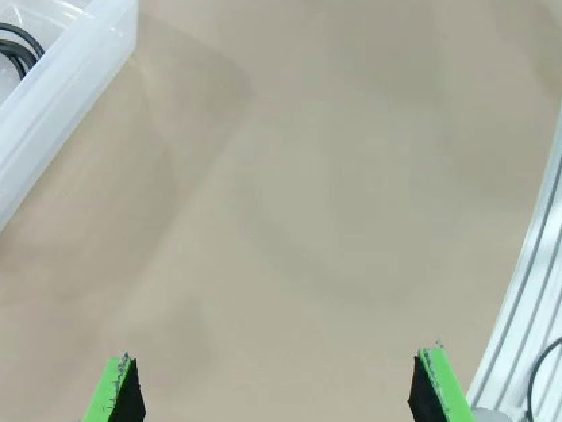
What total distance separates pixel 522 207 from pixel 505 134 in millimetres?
72

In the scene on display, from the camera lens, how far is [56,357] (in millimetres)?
311

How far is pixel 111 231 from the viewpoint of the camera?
0.344 meters

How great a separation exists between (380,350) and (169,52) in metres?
0.297

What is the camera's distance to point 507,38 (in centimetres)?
46.6

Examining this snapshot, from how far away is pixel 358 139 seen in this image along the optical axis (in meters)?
0.397

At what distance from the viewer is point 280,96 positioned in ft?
1.307

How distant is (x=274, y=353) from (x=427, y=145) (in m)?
0.216

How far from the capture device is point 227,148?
37.7cm

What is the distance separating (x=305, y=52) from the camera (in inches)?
16.41

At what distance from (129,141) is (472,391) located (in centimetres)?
43.5

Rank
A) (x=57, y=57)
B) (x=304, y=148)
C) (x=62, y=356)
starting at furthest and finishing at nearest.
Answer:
(x=304, y=148)
(x=62, y=356)
(x=57, y=57)

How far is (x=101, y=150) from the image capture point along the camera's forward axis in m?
0.362

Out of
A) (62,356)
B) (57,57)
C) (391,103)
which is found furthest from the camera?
(391,103)

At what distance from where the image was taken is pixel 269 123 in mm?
389

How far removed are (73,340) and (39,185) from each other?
121 millimetres

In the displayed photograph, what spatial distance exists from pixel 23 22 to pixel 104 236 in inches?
8.72

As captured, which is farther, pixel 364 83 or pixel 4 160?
pixel 364 83

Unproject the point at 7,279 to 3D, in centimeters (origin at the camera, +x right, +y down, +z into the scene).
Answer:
(-20.3, 4.9, 32.2)

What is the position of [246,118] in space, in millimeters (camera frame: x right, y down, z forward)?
(-28, -74, 388)

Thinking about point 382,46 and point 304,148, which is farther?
point 382,46

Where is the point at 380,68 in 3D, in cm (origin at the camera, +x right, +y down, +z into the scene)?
(8.9, -12.9, 42.3)
